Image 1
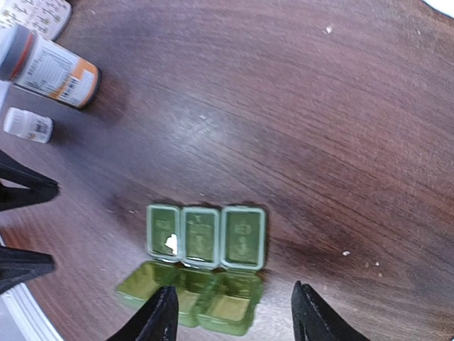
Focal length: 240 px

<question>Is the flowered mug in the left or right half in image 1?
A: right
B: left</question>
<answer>B</answer>
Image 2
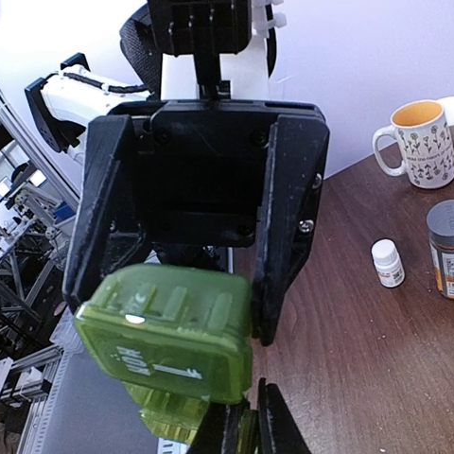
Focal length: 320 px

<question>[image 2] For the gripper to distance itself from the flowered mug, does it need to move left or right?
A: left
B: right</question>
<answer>A</answer>
